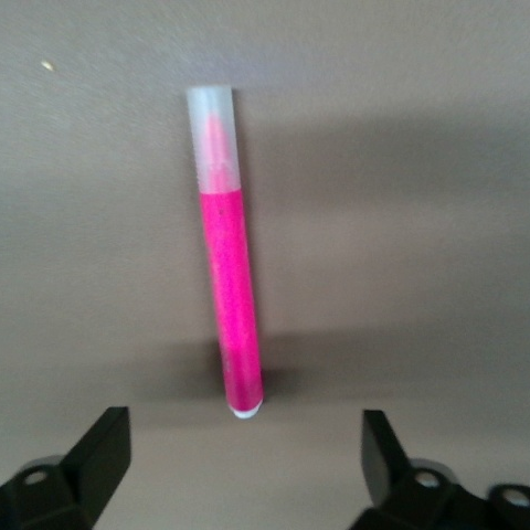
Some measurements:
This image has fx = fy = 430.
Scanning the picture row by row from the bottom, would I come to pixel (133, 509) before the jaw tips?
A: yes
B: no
A
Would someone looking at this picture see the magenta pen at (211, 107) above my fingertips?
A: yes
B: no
A
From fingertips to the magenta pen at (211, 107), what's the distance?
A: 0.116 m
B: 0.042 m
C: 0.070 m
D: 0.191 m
A
